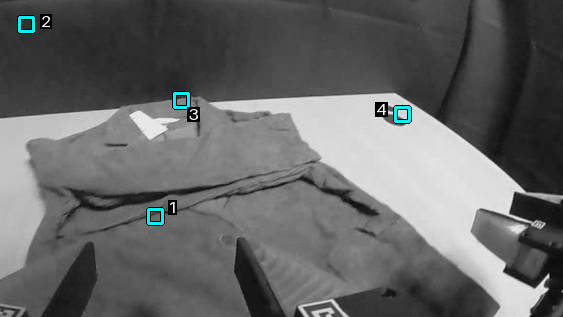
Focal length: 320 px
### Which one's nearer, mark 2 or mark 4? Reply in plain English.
Depth-wise, of mark 2 and mark 4, the nearer is mark 2.

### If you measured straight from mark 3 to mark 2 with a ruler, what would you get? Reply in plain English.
The direct distance between mark 3 and mark 2 works out to 0.315m.

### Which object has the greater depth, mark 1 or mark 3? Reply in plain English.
Comparing how far mark 1 and mark 3 are from the camera, the farther is mark 3.

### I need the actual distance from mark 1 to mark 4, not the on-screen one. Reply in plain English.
The direct distance between mark 1 and mark 4 works out to 0.568m.

